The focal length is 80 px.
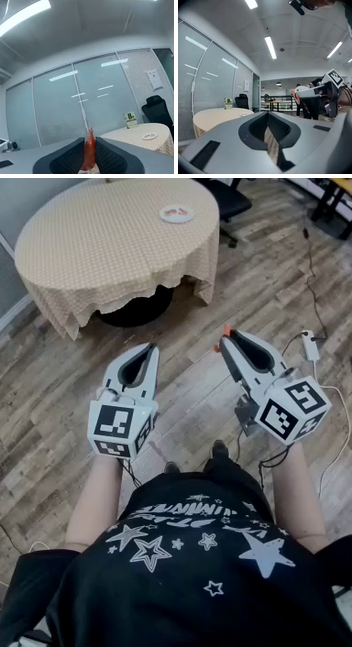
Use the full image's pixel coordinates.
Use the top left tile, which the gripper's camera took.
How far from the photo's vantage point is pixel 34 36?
2074 millimetres

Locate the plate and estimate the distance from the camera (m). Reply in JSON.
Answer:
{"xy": [150, 135], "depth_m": 0.574}

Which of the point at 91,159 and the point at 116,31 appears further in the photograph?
the point at 116,31

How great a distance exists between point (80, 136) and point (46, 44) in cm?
257.0

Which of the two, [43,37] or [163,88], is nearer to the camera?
[163,88]

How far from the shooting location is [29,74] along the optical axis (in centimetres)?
198.6

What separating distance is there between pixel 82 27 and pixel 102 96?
2.142m

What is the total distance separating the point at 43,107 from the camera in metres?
1.648

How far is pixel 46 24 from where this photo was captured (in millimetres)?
1934

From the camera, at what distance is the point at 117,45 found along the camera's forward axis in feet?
6.598

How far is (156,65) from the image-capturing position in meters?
1.726

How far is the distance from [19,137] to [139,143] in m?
2.367

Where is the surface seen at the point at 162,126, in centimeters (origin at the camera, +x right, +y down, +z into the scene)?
(83.3, 40.9, 64.9)

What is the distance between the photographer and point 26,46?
2228mm

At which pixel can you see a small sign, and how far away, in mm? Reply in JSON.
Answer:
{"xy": [131, 120], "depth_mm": 1100}

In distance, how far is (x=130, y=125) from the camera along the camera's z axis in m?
1.093

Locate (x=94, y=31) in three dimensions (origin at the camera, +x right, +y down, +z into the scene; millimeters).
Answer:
(212, -1615, 2222)

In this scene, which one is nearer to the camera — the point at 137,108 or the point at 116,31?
the point at 137,108

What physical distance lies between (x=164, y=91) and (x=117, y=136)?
1597 mm
